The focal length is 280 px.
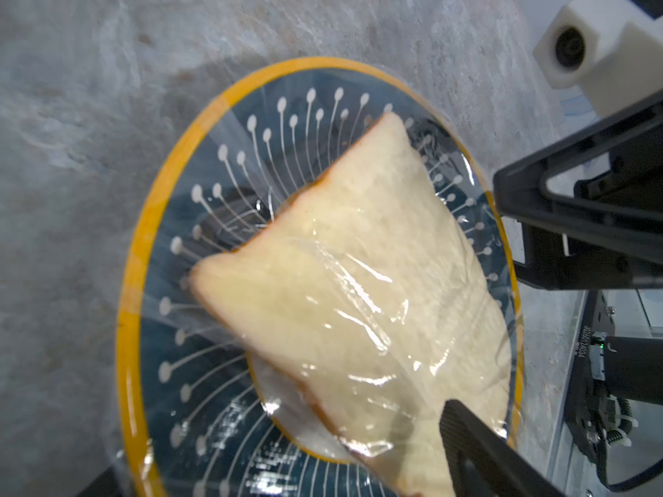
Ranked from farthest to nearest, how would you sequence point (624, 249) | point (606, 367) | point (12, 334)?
point (606, 367)
point (624, 249)
point (12, 334)

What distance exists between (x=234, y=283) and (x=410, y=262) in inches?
2.80

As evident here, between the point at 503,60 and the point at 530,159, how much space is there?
305 mm

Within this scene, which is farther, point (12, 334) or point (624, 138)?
point (624, 138)

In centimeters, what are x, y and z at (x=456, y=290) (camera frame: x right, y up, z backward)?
(5.8, -1.9, -13.2)

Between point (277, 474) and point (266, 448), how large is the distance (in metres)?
0.011

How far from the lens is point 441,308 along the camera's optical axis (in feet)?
0.408

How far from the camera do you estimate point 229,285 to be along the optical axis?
84mm

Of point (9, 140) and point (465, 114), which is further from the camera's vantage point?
point (465, 114)

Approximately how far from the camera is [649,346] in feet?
0.977

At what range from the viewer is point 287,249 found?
93 mm

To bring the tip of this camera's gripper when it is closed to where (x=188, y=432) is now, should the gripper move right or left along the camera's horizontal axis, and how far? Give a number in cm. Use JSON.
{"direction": "left", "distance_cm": 4.0}

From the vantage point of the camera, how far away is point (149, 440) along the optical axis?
69 millimetres

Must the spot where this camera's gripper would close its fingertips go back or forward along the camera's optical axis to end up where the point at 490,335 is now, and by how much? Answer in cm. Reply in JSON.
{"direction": "forward", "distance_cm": 4.9}

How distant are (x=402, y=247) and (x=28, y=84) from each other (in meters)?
0.137

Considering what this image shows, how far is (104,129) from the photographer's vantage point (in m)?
0.095

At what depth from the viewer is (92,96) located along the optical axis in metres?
0.094

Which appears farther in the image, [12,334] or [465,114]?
[465,114]

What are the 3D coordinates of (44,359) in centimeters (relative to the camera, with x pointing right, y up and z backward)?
(-8.4, -3.0, -7.8)

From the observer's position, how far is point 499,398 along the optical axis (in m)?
0.143

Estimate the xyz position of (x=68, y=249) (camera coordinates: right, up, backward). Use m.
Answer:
(-0.083, 0.000, -0.085)

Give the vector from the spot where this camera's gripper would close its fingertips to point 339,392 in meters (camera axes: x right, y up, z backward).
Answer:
(0.006, 0.005, -0.002)

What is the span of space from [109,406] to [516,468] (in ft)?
0.376

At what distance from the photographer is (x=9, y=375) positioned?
0.241 feet

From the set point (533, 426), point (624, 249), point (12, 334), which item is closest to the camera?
point (12, 334)

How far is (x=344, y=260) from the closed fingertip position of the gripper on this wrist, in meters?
0.049

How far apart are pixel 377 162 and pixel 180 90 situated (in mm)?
85
